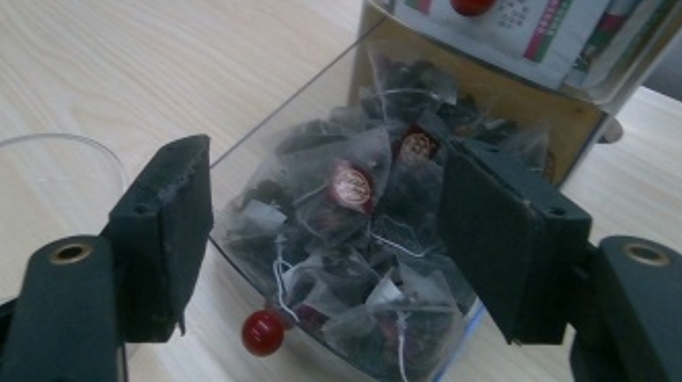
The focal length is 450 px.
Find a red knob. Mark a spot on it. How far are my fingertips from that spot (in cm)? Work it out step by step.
Where the fingertips would meet: at (320, 161), depth: about 11.2 cm
Red knob: at (261, 329), depth: about 17.4 cm
Ahead = object depth - fingertip depth = 17.4 - 11.2 = 6.2 cm
Right of the fingertips: about -1.8 cm
Down from the fingertips: about 6.9 cm
Distance = sqrt(ahead^2 + right^2 + down^2) = sqrt(6.2^2 + (-1.8)^2 + 6.9^2) = 9.4 cm
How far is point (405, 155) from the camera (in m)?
0.213
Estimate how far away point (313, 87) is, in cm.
22.7
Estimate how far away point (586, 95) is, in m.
0.177
